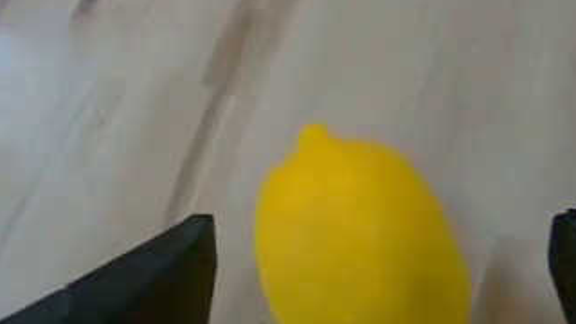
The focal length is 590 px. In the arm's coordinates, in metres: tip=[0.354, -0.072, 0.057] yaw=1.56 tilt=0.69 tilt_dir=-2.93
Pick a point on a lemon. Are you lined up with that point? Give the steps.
Lemon: pixel (360, 279)
Where the gripper would land if it went straight down: (396, 254)
Error right in the picture ≈ -0.008 m
Error up in the picture ≈ -0.006 m
Picture right, in the arm's axes = (cos(yaw), sin(yaw)) = (cos(1.56), sin(1.56)) = (0.011, 1.000)
Picture up, in the arm's axes = (-sin(yaw), cos(yaw)) = (-1.000, 0.011)
Move = error right × picture right + error up × picture up = -0.008 × (0.011, 1.000) + (-0.006) × (-1.000, 0.011) = (0.006, -0.008) m
New position = tip + move = (0.354, -0.072) + (0.006, -0.008) = (0.360, -0.080) m
Distance to move = √(0.006² + (-0.008)²) = 0.010 m
Lined up (within 0.02 m)? 0.010 < 0.02, so yes
